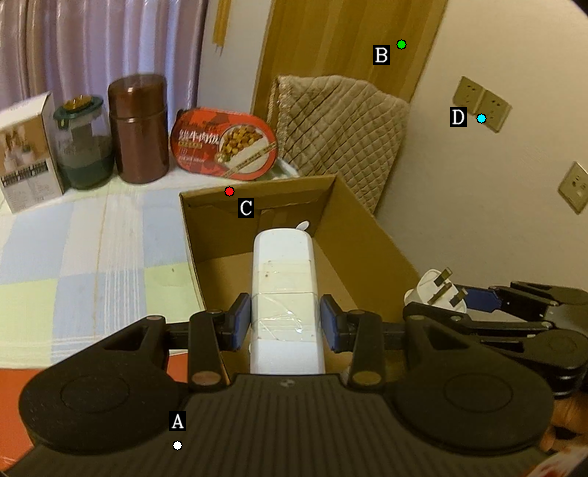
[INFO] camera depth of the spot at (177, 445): 4 centimeters
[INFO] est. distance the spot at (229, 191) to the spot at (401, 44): 66 centimeters
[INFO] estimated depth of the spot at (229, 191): 32 centimeters
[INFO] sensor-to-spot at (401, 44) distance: 58 centimeters
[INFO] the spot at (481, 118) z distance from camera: 55 centimeters
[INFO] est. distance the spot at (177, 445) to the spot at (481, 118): 82 centimeters
